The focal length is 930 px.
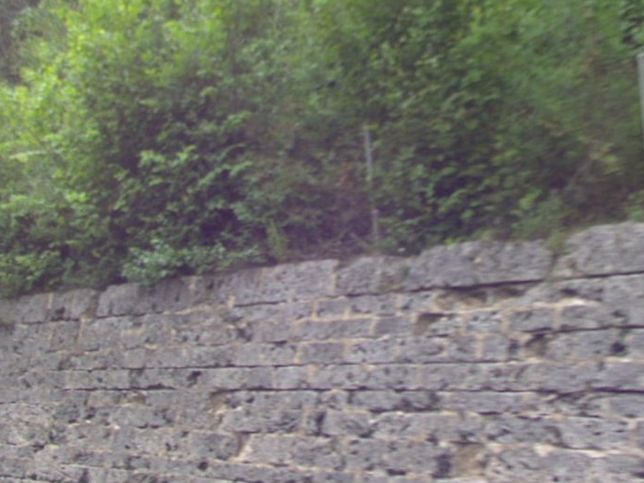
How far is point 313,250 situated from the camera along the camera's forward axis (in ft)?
28.7

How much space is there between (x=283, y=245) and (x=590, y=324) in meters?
3.35

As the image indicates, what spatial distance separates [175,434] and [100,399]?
137cm

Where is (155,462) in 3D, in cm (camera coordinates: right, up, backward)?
(-161, -208, -885)

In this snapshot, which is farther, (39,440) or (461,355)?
(39,440)

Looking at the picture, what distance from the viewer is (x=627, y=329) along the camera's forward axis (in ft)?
20.0

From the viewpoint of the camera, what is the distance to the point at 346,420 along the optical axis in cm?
746

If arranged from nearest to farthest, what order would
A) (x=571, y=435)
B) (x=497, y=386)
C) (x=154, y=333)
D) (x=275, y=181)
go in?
(x=571, y=435), (x=497, y=386), (x=275, y=181), (x=154, y=333)

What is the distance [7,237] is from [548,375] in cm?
801

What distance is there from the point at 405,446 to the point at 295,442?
1.20 meters

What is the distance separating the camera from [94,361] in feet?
33.5

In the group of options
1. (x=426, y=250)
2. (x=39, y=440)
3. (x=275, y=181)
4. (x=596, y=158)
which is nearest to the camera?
(x=596, y=158)

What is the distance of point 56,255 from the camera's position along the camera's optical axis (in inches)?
472

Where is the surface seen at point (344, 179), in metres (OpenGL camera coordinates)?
(0.23, 0.57, -9.05)

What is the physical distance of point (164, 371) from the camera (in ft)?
30.2

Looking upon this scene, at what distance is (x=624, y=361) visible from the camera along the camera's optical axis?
6.01m

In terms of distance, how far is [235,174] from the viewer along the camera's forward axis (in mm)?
9110

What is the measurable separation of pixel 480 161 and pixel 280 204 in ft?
6.94

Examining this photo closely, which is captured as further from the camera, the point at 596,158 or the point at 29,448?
the point at 29,448

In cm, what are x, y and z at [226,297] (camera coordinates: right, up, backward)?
(-92, -54, -899)

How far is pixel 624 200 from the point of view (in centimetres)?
732

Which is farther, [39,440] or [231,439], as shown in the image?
[39,440]

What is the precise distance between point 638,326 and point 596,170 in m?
1.65
